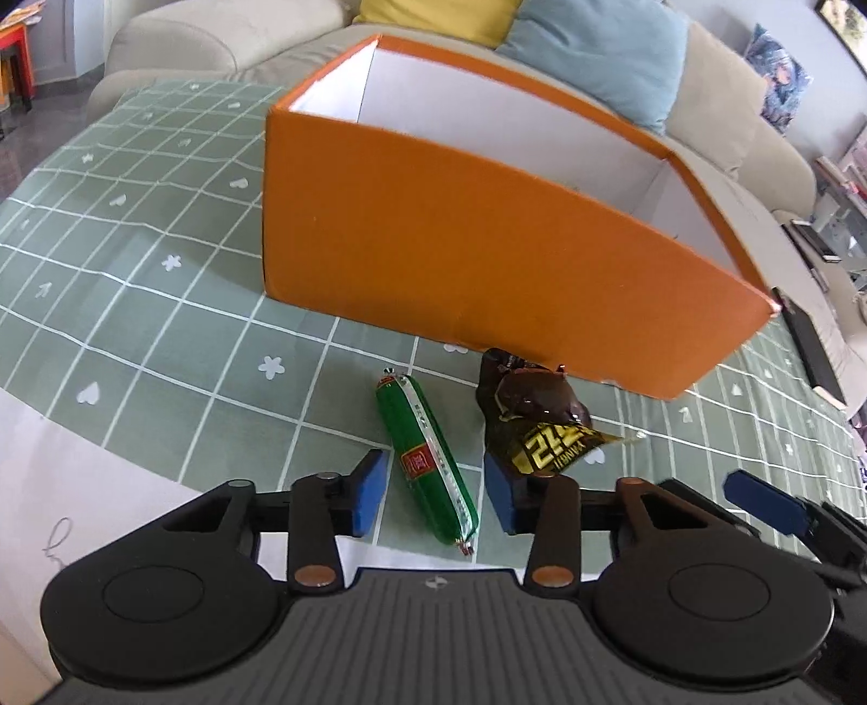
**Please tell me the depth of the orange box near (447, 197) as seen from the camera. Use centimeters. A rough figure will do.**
Roughly 16 centimeters.

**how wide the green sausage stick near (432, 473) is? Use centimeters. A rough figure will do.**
Roughly 2 centimeters.

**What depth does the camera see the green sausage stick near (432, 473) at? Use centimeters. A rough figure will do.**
Roughly 17 centimeters.

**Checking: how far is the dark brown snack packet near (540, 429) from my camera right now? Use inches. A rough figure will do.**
Roughly 7 inches.

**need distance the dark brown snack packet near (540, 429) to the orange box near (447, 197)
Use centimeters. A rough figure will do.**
Roughly 11 centimeters.

